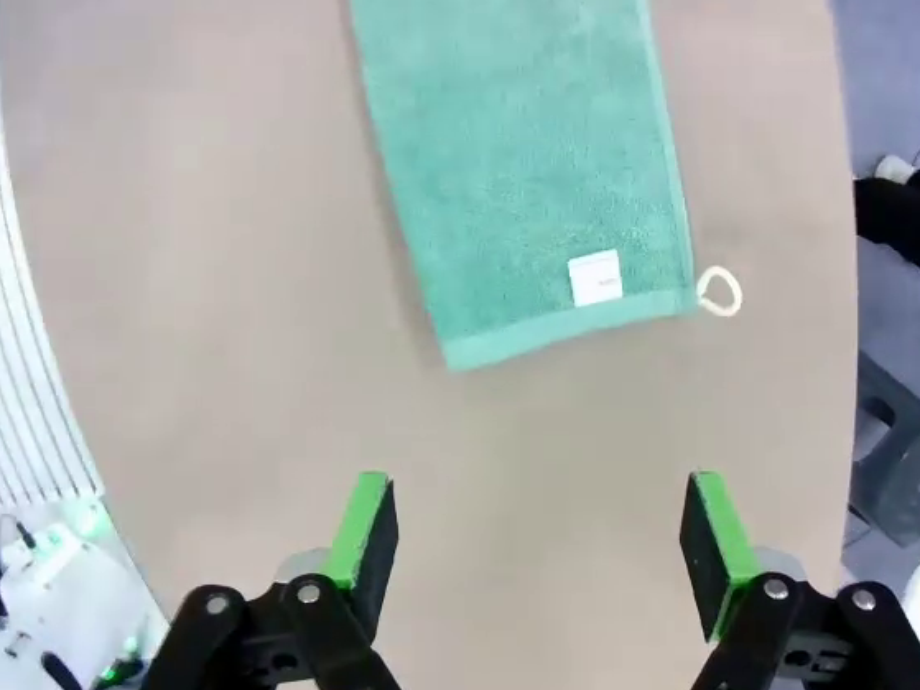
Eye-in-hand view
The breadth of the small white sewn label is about 1.2in.
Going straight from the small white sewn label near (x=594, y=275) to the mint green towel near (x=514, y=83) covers 5.1in.
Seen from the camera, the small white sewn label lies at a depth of 14.7in.
